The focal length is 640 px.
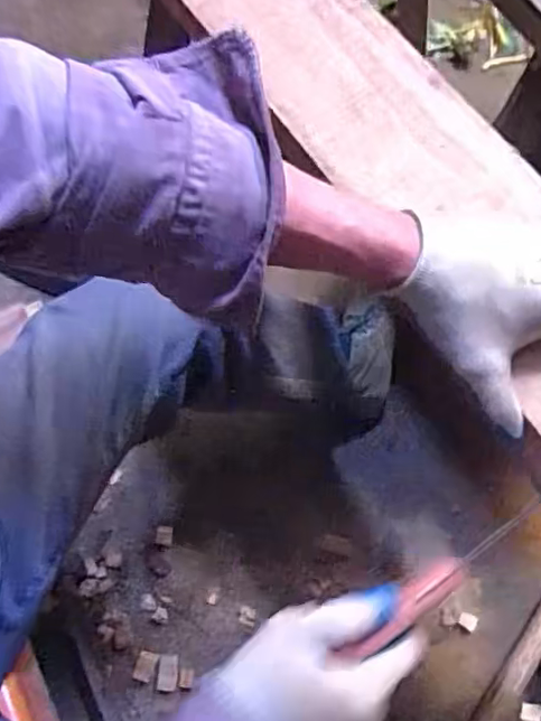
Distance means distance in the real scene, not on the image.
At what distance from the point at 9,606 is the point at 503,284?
446 millimetres

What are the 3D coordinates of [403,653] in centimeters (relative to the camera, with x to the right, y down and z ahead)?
(7.8, 17.2, 34.4)

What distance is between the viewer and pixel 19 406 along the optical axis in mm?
532

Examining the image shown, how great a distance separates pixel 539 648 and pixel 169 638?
19.44 inches

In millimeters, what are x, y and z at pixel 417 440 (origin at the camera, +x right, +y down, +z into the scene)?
(216, 124, 912)

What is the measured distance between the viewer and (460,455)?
0.889 metres

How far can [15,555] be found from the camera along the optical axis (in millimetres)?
505

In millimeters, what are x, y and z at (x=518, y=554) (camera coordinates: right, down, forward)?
(357, 284, 864)

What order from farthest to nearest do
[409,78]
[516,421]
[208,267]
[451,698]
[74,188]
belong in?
[451,698] > [409,78] > [516,421] > [208,267] > [74,188]

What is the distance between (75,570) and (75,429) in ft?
1.371

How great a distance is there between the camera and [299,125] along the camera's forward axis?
514 mm

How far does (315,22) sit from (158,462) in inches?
23.27

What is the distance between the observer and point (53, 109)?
1.020 ft

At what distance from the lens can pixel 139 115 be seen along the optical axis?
1.057ft

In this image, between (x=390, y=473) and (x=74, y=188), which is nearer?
(x=74, y=188)

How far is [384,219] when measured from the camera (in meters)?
0.407

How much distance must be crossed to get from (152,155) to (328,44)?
29.4cm

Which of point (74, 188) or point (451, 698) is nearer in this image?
point (74, 188)

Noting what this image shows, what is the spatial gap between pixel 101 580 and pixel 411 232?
0.677 m

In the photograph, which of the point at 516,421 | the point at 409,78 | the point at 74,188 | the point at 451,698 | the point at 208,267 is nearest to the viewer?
the point at 74,188

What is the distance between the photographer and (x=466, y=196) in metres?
0.492

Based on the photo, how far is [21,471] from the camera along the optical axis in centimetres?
52.2
